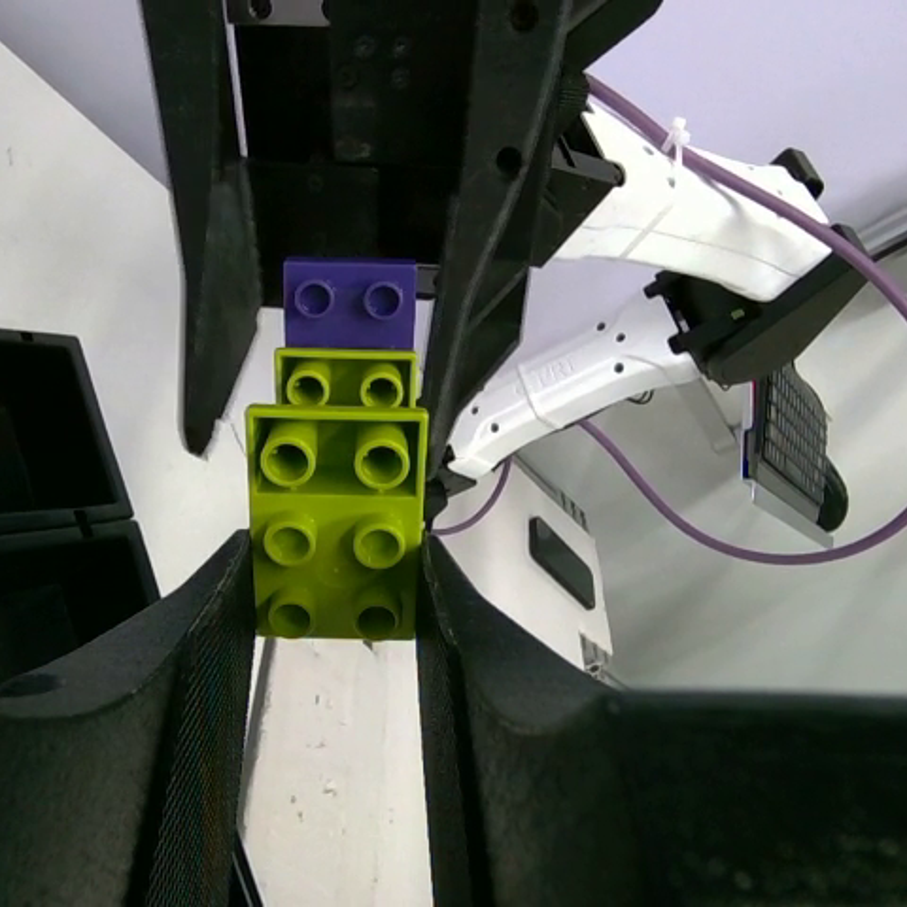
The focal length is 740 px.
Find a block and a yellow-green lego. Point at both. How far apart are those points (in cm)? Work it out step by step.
Block: at (342, 303), depth ≈ 16.2 cm
Yellow-green lego: at (308, 376), depth ≈ 15.7 cm
Gap across the image ≈ 1.8 cm
Depth gap = 16.2 − 15.7 = 0.5 cm
Straight-line distance = √(gap across the image² + depth gap²) = √(1.8² + 0.5²) = 1.9 cm
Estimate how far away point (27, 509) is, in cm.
45.8
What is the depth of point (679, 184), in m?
0.363
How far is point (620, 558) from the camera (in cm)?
139.9
